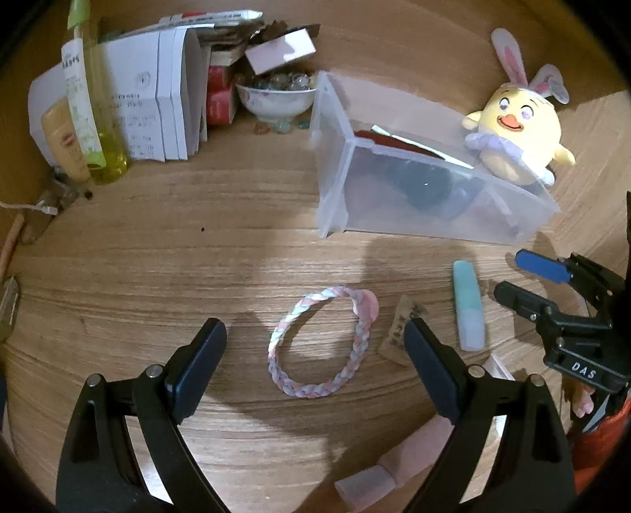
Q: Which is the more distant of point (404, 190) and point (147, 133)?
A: Point (147, 133)
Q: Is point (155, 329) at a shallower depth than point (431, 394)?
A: No
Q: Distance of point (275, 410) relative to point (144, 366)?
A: About 0.078m
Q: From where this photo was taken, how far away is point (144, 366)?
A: About 0.100m
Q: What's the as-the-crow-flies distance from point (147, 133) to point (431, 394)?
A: About 0.280m
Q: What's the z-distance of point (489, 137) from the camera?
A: About 0.251m
